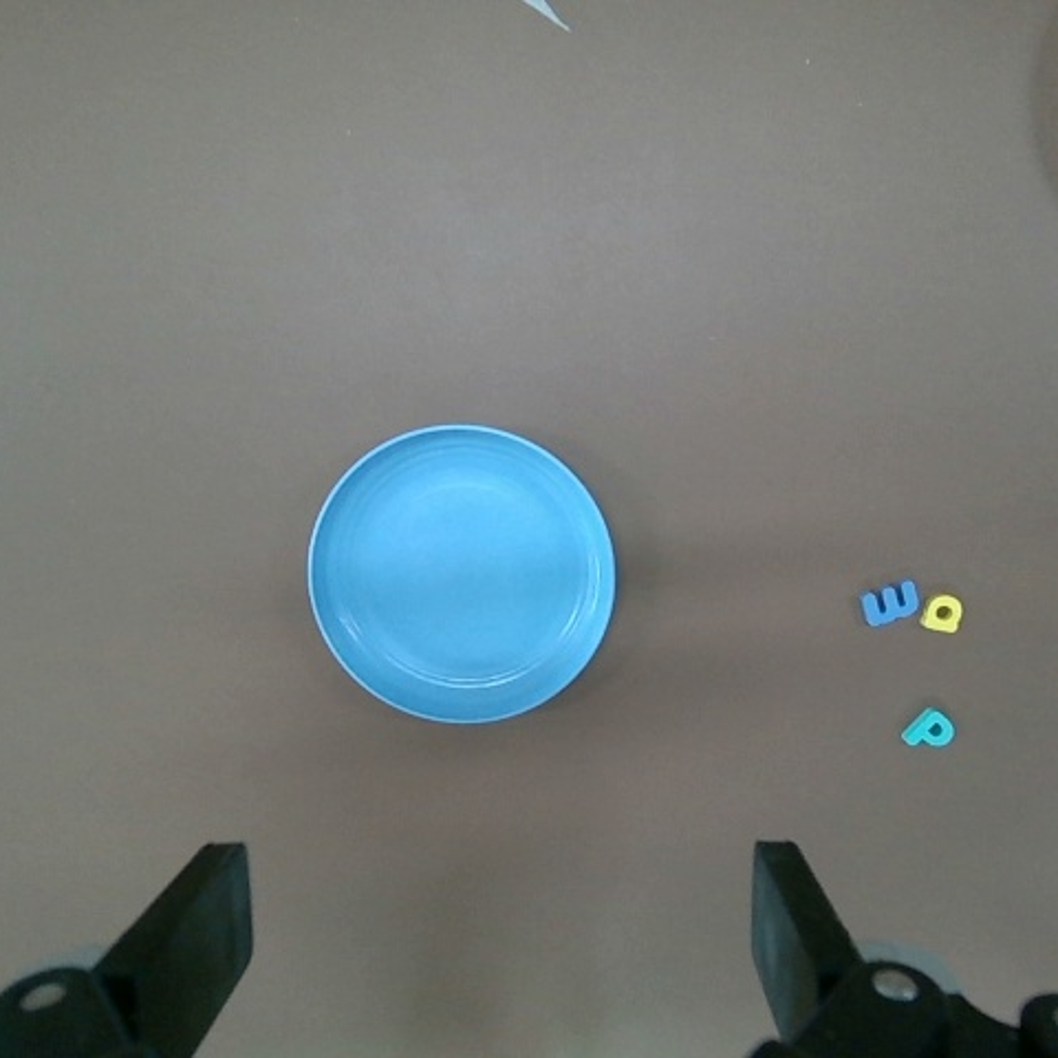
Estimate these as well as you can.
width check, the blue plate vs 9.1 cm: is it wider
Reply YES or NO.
YES
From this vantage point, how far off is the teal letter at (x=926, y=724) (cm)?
60.0 cm
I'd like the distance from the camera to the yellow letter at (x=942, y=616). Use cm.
58.8 cm
